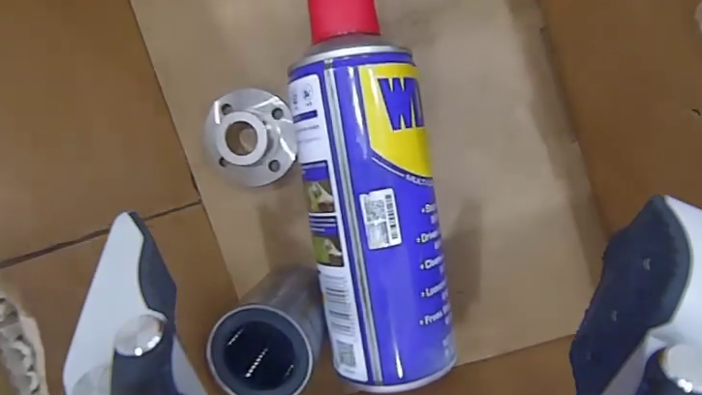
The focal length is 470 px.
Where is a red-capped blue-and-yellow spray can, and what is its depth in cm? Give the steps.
Location: (373, 213)
Endpoints: (306, 194), (431, 174)
Size in pixels = √((431 − 306)² + (194 − 174)²) = 127 px
Real size ≈ 5.9 cm
Depth = focal length × real size ÷ size in pixels = 470 × 5.9 ÷ 127 = 21.8 cm
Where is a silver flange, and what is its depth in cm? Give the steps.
Location: (248, 136)
Endpoints: (243, 89), (255, 187)
Size in pixels = √((255 − 243)² + (187 − 89)²) = 99 px
Real size ≈ 5.6 cm
Depth = focal length × real size ÷ size in pixels = 470 × 5.6 ÷ 99 = 26.6 cm
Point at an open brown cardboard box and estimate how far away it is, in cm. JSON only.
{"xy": [24, 66], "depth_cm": 17.5}
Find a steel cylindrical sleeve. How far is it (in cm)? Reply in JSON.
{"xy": [266, 349], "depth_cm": 22.5}
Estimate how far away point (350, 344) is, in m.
0.214
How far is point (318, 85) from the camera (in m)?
0.204
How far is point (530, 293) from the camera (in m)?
0.270
